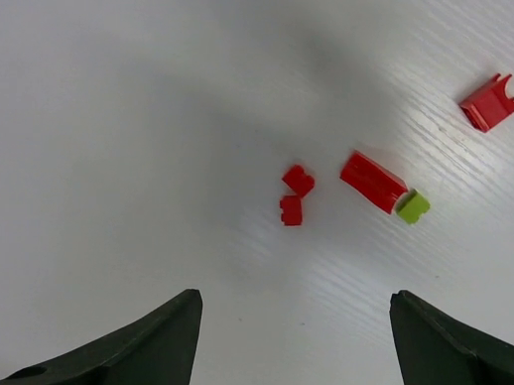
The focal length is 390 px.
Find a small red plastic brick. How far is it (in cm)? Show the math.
Position in the image: (487, 106)
Endpoints: (482, 87), (504, 117)
Apparent size = √((504 − 482)² + (117 − 87)²) = 37 px
Real size ≈ 1.8 cm
Depth = focal length × real size / apparent size = 390 × 1.8 / 37 = 19.0 cm
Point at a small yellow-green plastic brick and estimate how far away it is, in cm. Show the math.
Position in the image: (415, 203)
Endpoints: (402, 218), (423, 197)
Apparent size = √((423 − 402)² + (218 − 197)²) = 30 px
Real size ≈ 1.6 cm
Depth = focal length × real size / apparent size = 390 × 1.6 / 30 = 20.8 cm
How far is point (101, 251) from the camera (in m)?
0.249
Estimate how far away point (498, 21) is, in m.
0.178
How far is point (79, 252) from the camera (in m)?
0.251
